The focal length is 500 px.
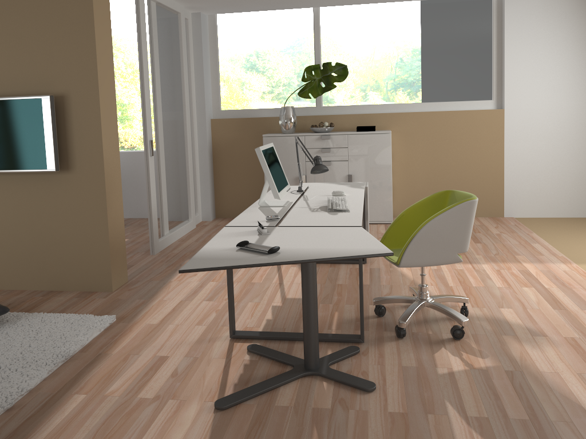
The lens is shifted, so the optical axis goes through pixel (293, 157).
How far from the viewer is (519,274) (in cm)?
402

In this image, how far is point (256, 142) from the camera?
6460 millimetres

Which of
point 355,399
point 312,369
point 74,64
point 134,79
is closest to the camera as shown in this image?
point 355,399

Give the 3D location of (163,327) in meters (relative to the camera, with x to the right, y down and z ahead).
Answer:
(-0.83, 1.09, 3.24)

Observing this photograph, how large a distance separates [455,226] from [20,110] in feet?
10.5

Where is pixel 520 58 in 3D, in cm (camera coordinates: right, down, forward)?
(266, -116, 589)

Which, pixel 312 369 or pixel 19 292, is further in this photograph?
pixel 19 292

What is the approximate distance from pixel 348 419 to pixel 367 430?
0.36 ft

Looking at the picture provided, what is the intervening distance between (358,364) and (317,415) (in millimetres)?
499

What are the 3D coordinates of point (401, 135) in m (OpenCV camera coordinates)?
(1.33, -0.26, 6.18)

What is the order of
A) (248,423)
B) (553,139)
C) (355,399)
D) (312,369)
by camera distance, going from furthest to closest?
(553,139) → (312,369) → (355,399) → (248,423)

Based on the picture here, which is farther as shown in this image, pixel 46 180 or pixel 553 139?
pixel 553 139

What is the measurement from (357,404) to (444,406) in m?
0.39

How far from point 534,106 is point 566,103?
351mm

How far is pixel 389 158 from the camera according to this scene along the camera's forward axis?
5.85 m

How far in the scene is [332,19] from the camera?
628 cm

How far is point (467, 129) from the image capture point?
6051 mm

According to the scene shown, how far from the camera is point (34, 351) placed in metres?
2.88

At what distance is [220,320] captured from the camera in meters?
3.32

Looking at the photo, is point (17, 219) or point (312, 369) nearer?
point (312, 369)

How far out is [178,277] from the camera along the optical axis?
4233mm

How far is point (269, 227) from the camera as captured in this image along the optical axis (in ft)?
9.51

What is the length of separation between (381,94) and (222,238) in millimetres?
4079
